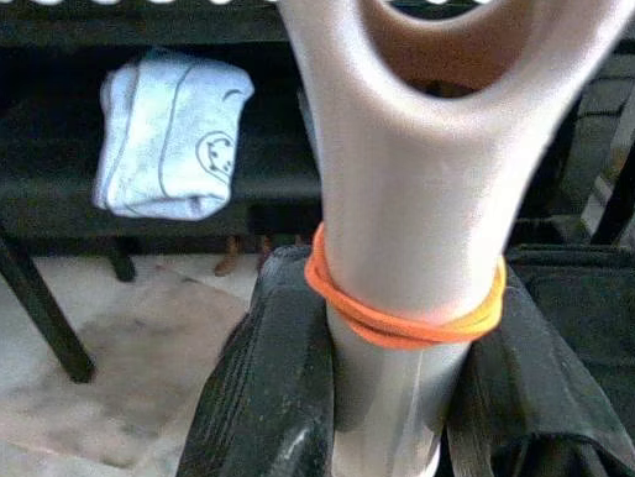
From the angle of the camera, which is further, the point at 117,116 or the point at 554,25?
the point at 117,116

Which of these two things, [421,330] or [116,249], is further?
[116,249]

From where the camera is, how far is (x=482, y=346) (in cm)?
6.6

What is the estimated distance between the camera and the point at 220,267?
116.1 centimetres

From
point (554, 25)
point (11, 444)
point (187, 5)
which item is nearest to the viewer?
point (554, 25)

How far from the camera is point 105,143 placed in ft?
2.00

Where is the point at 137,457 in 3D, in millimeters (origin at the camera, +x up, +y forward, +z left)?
(-366, 859, 299)

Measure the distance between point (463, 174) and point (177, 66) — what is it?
2.181 ft

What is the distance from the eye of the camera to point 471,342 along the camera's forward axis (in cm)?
6.8

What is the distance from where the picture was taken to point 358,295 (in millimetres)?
61

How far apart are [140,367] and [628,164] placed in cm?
97.1

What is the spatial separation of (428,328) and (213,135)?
0.59 meters

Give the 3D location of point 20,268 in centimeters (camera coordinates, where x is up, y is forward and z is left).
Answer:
(-4.4, 76.0, 43.3)

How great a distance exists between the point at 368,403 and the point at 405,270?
0.03m

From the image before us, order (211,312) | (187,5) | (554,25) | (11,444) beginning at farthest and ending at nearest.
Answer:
1. (211,312)
2. (11,444)
3. (187,5)
4. (554,25)

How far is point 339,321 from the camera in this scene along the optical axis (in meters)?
0.07

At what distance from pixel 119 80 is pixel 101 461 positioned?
2.018ft

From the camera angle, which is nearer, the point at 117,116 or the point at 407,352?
the point at 407,352

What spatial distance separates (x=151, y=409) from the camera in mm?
920

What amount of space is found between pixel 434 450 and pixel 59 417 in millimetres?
989

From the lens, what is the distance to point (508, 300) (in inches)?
2.80

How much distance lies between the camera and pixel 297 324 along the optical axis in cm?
6.9

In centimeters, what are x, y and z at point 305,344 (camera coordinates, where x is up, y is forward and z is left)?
(-1.4, 6.6, 0.1)
